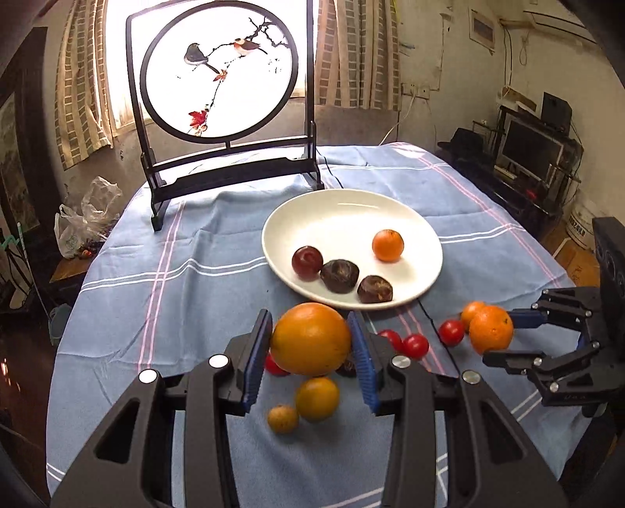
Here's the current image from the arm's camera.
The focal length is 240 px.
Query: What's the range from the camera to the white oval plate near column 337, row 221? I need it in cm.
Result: 39 cm, roughly.
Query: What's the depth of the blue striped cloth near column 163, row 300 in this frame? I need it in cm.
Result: The camera is 27 cm from the blue striped cloth near column 163, row 300.
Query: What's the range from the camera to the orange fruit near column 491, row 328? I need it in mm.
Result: It's roughly 139 mm from the lens.
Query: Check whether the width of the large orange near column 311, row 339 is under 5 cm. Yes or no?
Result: yes
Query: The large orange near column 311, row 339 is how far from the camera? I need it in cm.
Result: 10 cm from the camera.
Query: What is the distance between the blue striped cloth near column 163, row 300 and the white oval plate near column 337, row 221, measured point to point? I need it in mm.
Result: They're about 293 mm apart.
